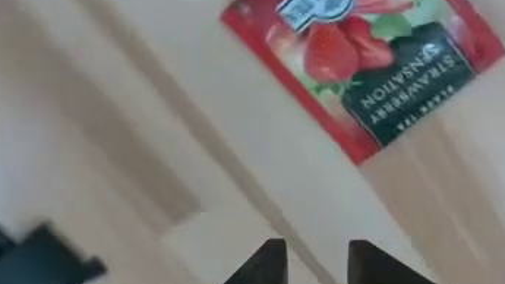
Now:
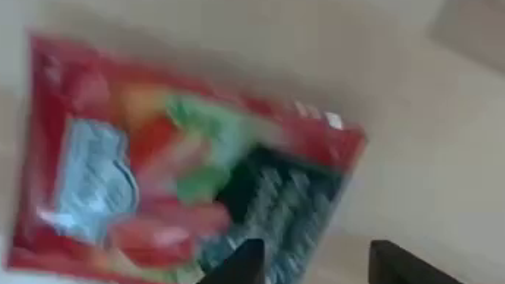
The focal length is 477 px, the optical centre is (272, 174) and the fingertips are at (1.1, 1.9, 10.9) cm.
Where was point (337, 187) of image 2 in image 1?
[465, 82]
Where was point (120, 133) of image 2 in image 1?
out of view
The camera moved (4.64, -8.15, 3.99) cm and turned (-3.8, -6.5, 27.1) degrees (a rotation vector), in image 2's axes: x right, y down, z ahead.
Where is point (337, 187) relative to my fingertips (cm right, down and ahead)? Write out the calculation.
In image 1: (465, 82)
Lens distortion: small
Corrected for the turn = (465, 82) rotated by (3.8, 6.5, -27.1) degrees = (457, -53)
Shift in y = -53 - 187 = -240 px
Pixels from centre = -53 - 174 = -227 px
Depth = (focal length * move down - pixels from centre * move ahead) / shift = (477 * (-8.15) - (-227) * 3.99) / (-240) = (-3887.55 - (-905.73)) / (-240) = -2981.82 / (-240) = 12.4 cm
Right of the camera = (x - centre x) * depth / focal length = (337 - 272) * 12.4 / 477 = 1.7 cm
Down from the camera = (y - centre y) * depth / focal length = (187 - 174) * 12.4 / 477 = 0.3 cm
From the fingertips = (right, down, depth) - fingertips = (1.7, 0.3, 12.4) - (1.1, 1.9, 10.9) = (0.6, -1.6, 1.5) cm
Would closing now pinch that exact spot? no
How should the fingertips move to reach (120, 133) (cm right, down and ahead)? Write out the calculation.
In image 1: out of view, so can't triangulate
Estimated depth ~ 11.0 cm
Right of the camera = (x - centre x) * depth / focal length = (120 - 272) * 11.0 / 477 = -3.5 cm
Down from the camera = (y - centre y) * depth / focal length = (133 - 174) * 11.0 / 477 = -0.9 cm
From the fingertips = (right, down, depth) - fingertips = (-3.5, -0.9, 11.0) - (1.1, 1.9, 10.9) = (-4.6, -2.8, 0.1) cm
Would closing now pinch that exact spot? no
